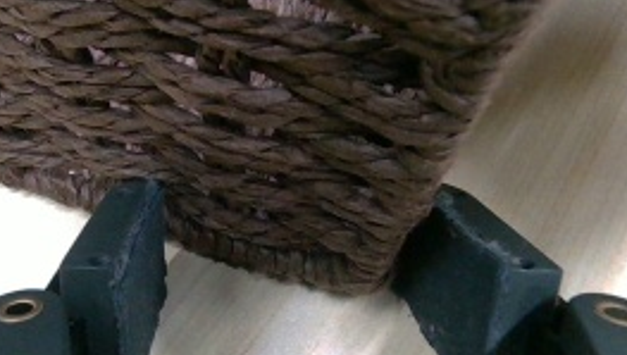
Which of the spot at pixel (497, 194) and the spot at pixel (451, 313) is the camera farther from?
the spot at pixel (497, 194)
What's the distance to the spot at pixel (573, 160) from the camera position (mm)? No need to be exact.
137 millimetres
In this picture, how far from the camera is the spot at pixel (332, 115) (mm)? No need to be exact.
78 millimetres
the depth at the spot at pixel (539, 139) (mm)? No need to be exact.
139 millimetres
The spot at pixel (115, 248) is less than 40 millimetres from camera, true? Reply YES or NO.
NO
depth from camera for the spot at pixel (401, 86)
Use mm. No need to be exact.
72 millimetres
